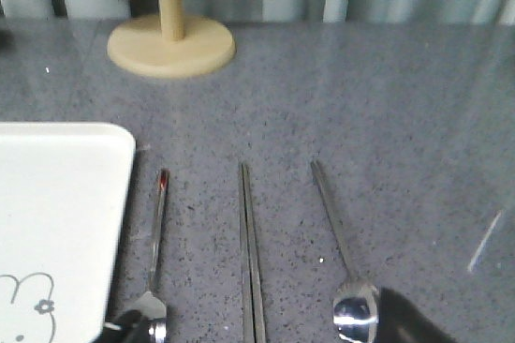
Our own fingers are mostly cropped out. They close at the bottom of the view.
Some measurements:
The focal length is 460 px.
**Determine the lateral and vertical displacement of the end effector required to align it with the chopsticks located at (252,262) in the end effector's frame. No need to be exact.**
Left: 8mm and down: 78mm

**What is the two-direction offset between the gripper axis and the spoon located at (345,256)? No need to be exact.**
Right: 60mm and down: 75mm

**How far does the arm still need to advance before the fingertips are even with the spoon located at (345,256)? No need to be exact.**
205mm

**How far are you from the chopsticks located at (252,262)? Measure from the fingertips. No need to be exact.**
214mm

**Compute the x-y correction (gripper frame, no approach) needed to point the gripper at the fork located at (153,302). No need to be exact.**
Left: 71mm and down: 86mm

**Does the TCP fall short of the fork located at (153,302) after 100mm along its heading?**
Yes

